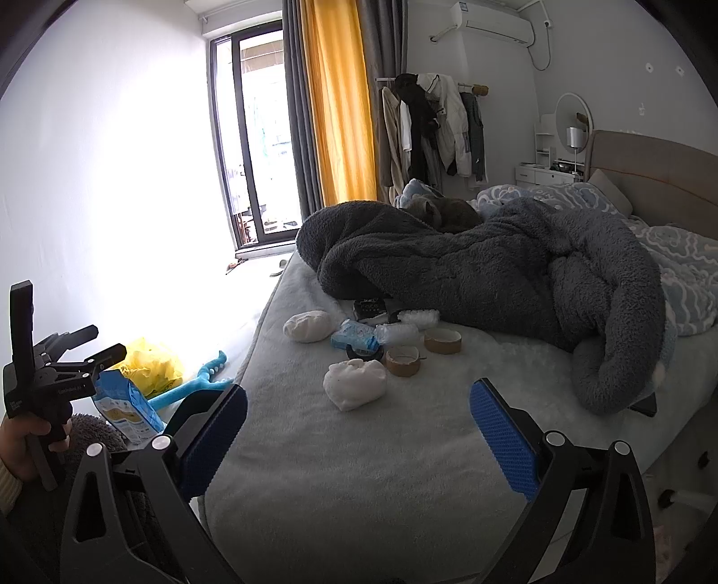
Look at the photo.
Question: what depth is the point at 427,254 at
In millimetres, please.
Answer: About 500 millimetres.

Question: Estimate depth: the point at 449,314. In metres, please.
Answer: About 0.437 metres.

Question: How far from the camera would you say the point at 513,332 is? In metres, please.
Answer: About 0.392 metres.

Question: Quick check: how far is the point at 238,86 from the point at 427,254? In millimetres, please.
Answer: About 2527 millimetres.

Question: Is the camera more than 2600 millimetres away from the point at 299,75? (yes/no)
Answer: No.

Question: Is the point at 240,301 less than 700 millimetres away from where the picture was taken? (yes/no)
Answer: No.

